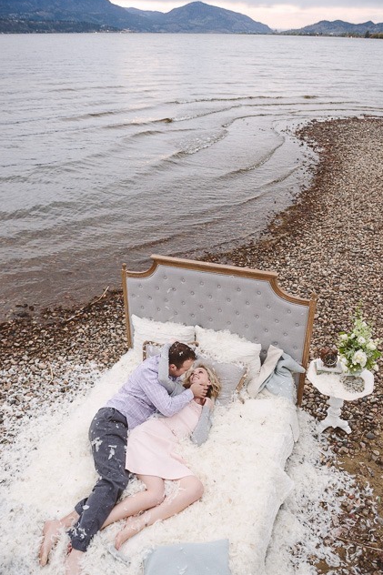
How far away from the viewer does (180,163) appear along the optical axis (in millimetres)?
21818

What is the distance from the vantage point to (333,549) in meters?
4.95

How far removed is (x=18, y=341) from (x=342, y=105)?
38.2 m

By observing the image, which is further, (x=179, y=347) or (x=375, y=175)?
(x=375, y=175)

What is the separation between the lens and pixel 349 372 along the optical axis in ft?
19.3

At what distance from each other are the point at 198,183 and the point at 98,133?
10334 millimetres

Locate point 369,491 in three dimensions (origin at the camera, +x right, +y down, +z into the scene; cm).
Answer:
(240, 275, 559)

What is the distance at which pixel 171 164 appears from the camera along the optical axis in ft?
71.0

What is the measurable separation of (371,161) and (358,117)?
535 inches

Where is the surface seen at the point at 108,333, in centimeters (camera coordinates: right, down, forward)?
(-181, 100, 898)

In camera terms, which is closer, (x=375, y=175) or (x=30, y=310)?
(x=30, y=310)

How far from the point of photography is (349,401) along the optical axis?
23.2 feet

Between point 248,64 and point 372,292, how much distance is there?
80.0 m

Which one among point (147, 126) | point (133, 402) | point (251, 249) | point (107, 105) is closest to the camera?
point (133, 402)

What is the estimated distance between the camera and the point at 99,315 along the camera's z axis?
974 cm

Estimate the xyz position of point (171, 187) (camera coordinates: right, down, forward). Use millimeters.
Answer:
(-921, -4569, 18797)

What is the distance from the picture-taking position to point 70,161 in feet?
69.3

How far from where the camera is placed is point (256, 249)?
12.9 metres

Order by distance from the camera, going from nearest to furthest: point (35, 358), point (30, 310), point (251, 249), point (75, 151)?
point (35, 358) → point (30, 310) → point (251, 249) → point (75, 151)

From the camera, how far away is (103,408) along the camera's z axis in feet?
18.1

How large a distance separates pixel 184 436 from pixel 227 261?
7589mm

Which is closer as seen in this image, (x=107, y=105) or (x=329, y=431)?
(x=329, y=431)

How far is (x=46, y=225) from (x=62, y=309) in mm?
6019
